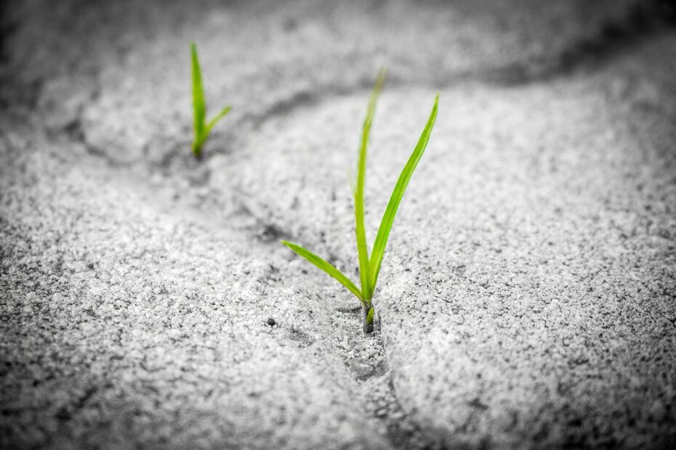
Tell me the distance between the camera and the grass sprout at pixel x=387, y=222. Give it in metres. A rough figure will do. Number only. 0.10
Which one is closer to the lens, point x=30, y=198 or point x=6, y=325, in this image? point x=6, y=325
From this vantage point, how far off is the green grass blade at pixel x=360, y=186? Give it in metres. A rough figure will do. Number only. 0.09
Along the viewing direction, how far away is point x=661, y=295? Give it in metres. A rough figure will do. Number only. 0.11
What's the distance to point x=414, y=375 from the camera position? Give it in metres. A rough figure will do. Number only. 0.10
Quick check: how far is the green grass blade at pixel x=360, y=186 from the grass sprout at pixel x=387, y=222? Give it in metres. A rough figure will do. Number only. 0.01
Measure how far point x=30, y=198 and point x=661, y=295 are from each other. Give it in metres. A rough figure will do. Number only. 0.16
